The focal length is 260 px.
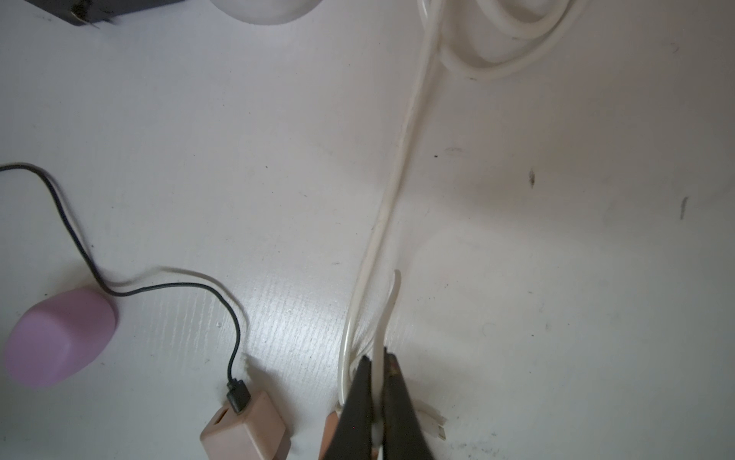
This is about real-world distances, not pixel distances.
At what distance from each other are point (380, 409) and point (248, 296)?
132 millimetres

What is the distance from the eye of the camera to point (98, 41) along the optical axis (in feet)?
0.50

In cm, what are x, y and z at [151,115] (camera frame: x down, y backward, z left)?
(-6.3, -15.9, 13.8)

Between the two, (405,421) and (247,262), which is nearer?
(405,421)

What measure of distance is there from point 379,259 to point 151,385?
0.19m

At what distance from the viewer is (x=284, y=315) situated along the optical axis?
177 mm

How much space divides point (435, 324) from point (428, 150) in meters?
0.11

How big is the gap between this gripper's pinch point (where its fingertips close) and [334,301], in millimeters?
85

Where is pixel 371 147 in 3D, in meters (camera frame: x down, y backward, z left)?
(-0.045, -0.160, 0.001)

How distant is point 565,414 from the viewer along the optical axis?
0.615ft

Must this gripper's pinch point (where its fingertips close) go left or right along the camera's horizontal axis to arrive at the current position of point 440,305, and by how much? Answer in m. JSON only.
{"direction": "right", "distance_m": 0.045}

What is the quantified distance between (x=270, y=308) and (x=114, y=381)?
129 millimetres

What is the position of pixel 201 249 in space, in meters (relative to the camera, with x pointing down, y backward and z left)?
(0.015, -0.171, 0.115)

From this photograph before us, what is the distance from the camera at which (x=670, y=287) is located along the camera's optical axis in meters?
0.17

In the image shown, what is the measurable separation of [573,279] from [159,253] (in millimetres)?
278

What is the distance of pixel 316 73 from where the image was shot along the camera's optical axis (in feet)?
0.51

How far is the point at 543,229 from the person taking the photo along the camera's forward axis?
0.550ft

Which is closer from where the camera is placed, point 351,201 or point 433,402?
point 351,201

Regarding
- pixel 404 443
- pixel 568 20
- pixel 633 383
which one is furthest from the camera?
pixel 633 383

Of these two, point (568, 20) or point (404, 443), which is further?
point (568, 20)

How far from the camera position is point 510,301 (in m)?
0.17

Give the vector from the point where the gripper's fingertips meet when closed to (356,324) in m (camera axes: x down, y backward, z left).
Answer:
(0.013, -0.083, 0.012)

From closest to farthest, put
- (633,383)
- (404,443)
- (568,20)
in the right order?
(404,443)
(568,20)
(633,383)

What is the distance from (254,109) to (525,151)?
17.0 cm

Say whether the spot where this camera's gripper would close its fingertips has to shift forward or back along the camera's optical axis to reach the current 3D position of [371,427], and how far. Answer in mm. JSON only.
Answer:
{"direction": "back", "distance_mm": 25}

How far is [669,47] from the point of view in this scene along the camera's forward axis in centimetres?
15.1

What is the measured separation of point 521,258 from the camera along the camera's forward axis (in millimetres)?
170
